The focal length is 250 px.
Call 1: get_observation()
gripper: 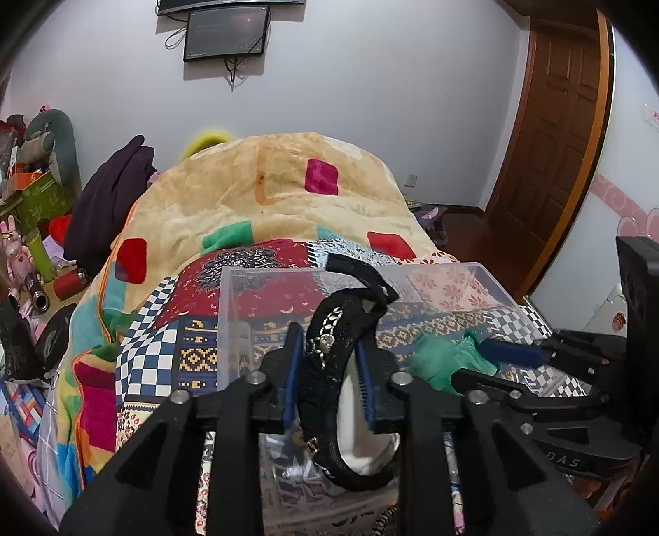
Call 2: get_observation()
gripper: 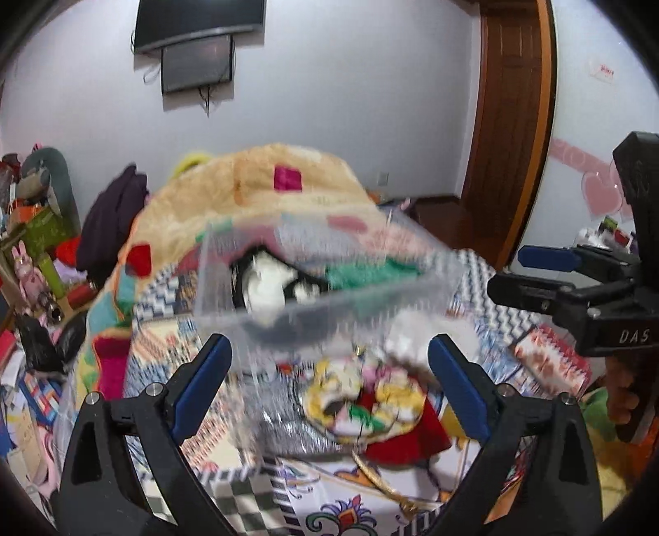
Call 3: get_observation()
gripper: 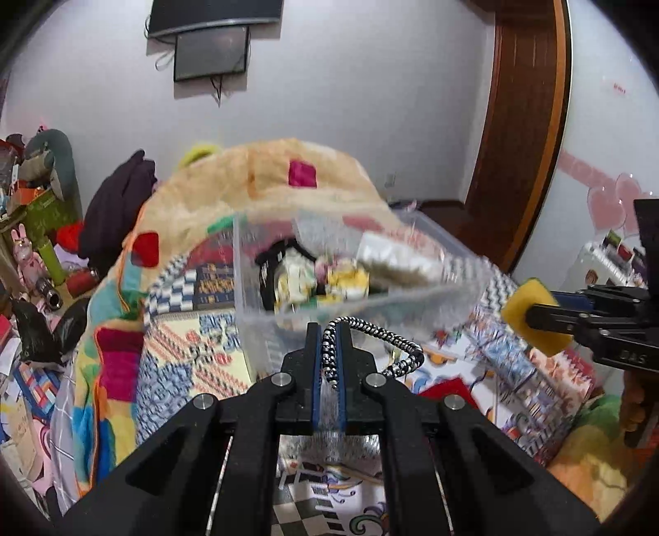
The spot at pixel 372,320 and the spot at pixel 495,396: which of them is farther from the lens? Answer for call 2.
spot at pixel 372,320
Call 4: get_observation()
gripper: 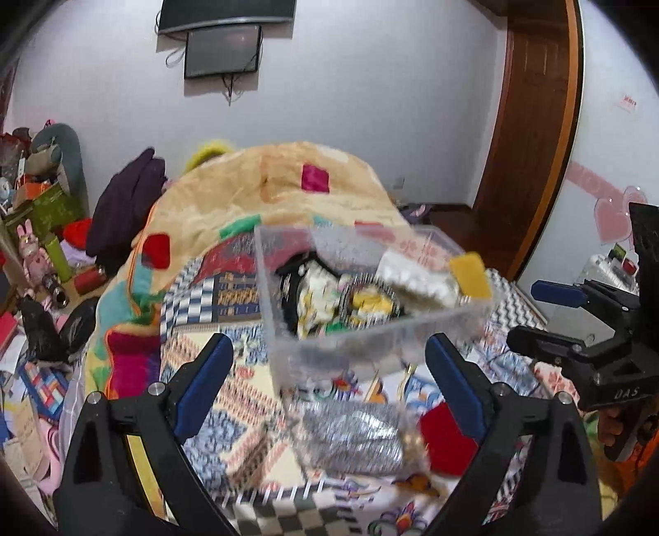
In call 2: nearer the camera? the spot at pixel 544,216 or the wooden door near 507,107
spot at pixel 544,216
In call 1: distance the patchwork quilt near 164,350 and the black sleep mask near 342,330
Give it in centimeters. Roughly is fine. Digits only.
17
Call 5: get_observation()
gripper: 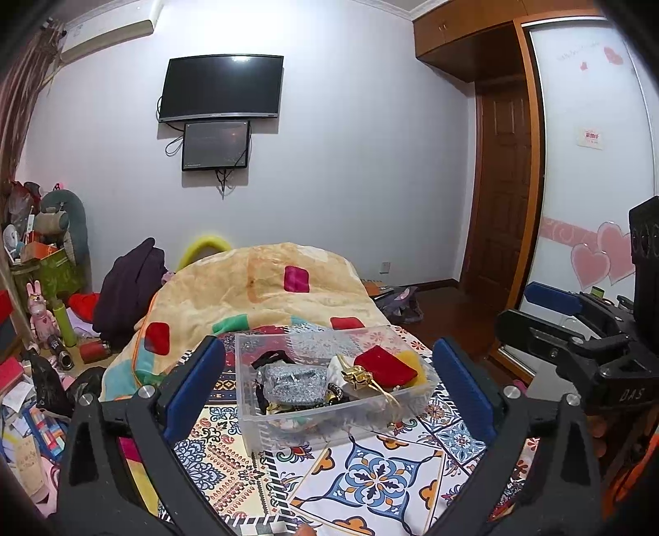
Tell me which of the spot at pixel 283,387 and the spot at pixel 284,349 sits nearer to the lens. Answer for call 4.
spot at pixel 284,349
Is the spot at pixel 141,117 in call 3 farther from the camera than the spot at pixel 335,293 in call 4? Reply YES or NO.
YES
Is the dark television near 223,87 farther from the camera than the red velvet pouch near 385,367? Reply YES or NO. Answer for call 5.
YES
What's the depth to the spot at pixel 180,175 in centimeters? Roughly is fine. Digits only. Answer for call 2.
124
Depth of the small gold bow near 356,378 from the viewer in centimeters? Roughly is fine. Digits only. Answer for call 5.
27
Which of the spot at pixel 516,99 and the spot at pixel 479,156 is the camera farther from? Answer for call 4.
spot at pixel 479,156
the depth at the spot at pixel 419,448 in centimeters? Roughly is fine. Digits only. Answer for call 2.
13
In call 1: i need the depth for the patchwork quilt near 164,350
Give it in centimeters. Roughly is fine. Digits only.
18
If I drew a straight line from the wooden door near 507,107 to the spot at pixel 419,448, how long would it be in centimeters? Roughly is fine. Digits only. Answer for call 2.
223
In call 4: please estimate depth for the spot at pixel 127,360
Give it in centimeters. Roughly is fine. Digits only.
31
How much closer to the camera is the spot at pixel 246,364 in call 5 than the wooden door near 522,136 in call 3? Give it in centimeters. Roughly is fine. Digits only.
96
